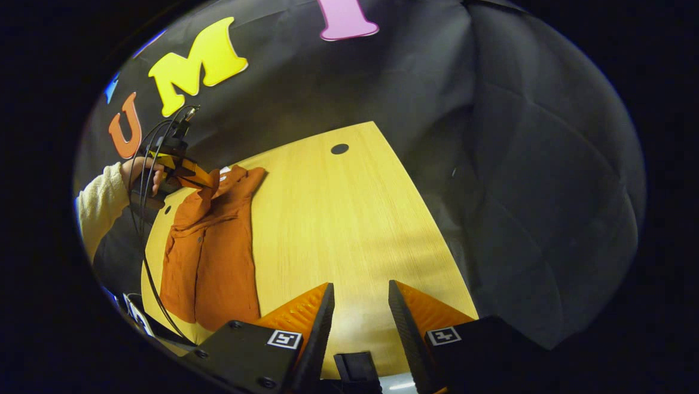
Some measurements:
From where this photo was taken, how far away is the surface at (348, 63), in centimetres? ~43.1 cm
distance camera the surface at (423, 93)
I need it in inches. ~19.9 in
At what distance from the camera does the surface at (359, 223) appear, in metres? ~0.368 m
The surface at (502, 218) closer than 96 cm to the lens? yes
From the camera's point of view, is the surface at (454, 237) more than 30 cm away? yes
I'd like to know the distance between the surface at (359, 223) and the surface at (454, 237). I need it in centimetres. ~71.1 cm
